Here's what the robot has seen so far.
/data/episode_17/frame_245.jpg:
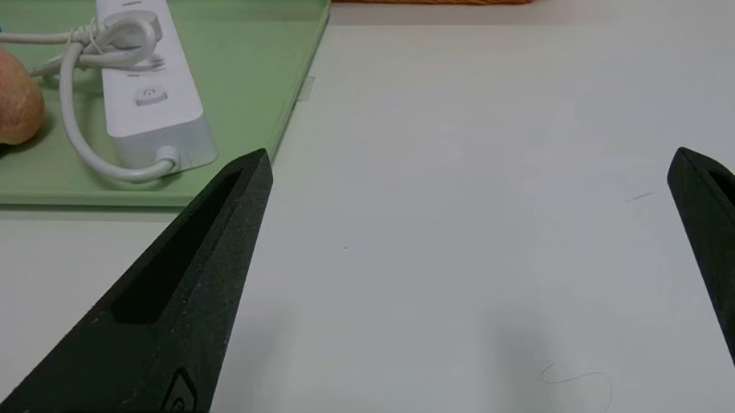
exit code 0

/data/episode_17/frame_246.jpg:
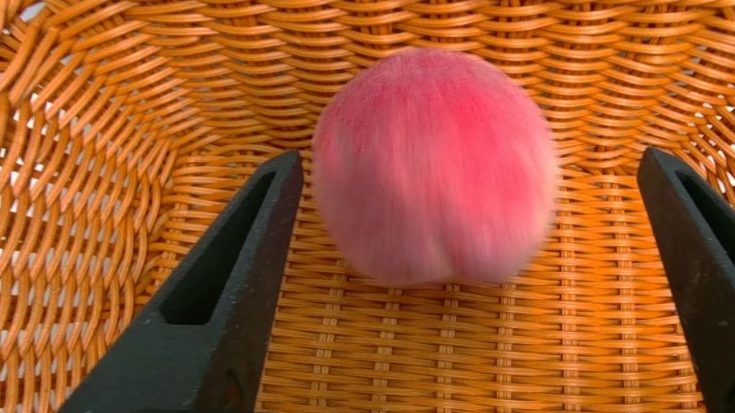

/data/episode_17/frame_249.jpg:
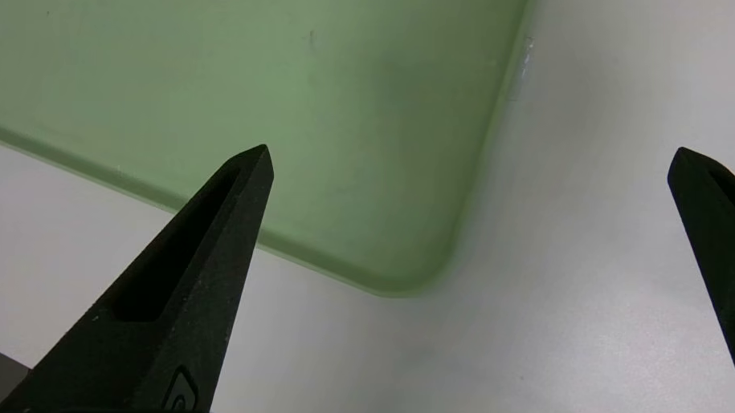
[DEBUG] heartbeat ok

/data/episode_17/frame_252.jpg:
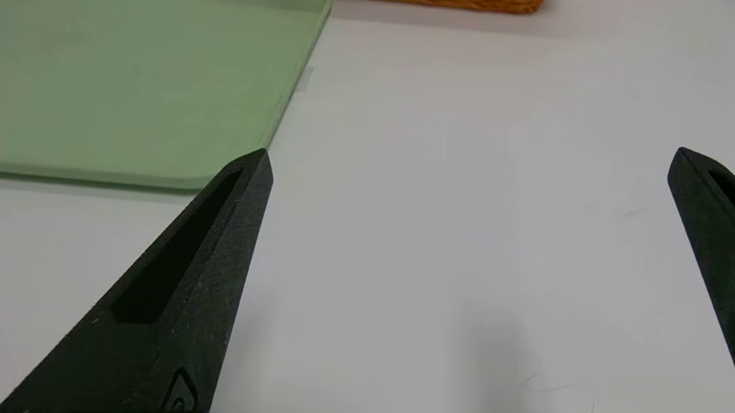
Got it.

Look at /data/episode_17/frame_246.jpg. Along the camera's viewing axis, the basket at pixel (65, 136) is 20 cm out.
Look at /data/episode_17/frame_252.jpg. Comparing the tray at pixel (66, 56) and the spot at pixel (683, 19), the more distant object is the spot at pixel (683, 19).
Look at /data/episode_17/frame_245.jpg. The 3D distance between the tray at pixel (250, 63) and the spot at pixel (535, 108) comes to 20 cm.
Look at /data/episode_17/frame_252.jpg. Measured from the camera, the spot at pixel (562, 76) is 36 cm away.
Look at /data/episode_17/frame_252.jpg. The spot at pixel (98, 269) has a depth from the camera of 24 cm.
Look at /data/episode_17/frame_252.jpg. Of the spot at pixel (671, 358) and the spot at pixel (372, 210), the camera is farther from the spot at pixel (372, 210).
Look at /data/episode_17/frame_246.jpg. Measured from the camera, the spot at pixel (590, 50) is 18 cm away.
